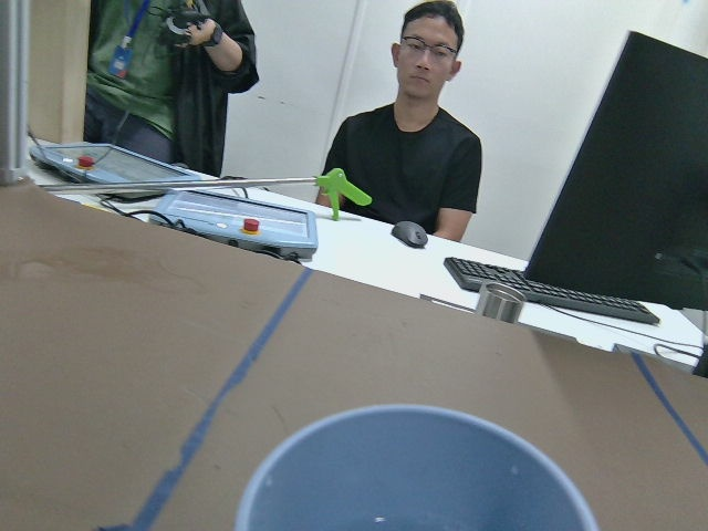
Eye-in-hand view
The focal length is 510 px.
What distance separates the point at (x=22, y=90) from the camera, in cm? Tell me briefly.
=> About 60.4 cm.
What distance separates the point at (x=407, y=237) from the camera, in cm? Tell me briefly.
=> About 109.5 cm.
What distance separates the point at (x=261, y=408) from the camera, in cm? Tell me briefly.
=> About 38.5 cm.
What distance separates the point at (x=73, y=501) from the camera, in cm? Tell me briefly.
=> About 27.0 cm.
What distance separates the point at (x=368, y=401) from the camera, in cm? Tell me briefly.
=> About 43.5 cm.
What distance separates the point at (x=43, y=337) from the camera, in cm? Tell me briefly.
=> About 39.3 cm.
